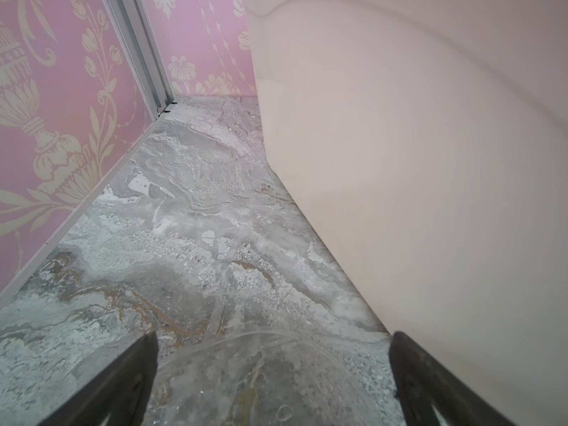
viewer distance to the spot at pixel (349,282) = 18 cm
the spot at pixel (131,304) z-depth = 17 cm
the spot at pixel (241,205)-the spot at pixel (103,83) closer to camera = the spot at pixel (241,205)
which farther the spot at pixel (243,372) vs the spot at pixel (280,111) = the spot at pixel (280,111)
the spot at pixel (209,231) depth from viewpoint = 21 cm
